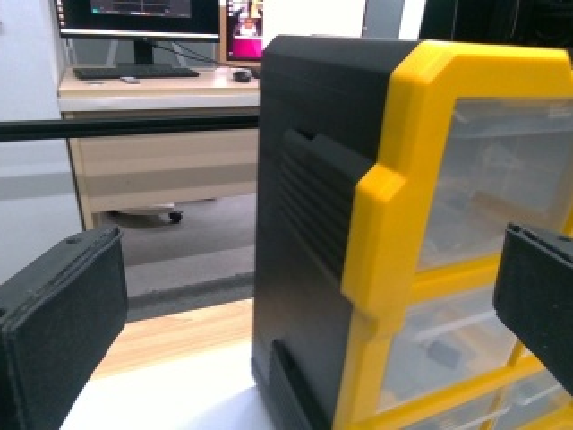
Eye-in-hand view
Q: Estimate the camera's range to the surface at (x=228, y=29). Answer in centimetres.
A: 157.1 centimetres
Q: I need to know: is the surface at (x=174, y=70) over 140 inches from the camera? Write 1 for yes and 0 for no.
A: 0
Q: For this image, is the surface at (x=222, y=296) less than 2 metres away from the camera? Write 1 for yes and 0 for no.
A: 1
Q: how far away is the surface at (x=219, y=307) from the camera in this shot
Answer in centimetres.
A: 50.6 centimetres
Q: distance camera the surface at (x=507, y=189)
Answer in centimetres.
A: 19.4 centimetres
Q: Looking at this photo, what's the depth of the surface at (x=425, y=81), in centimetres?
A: 12.8 centimetres
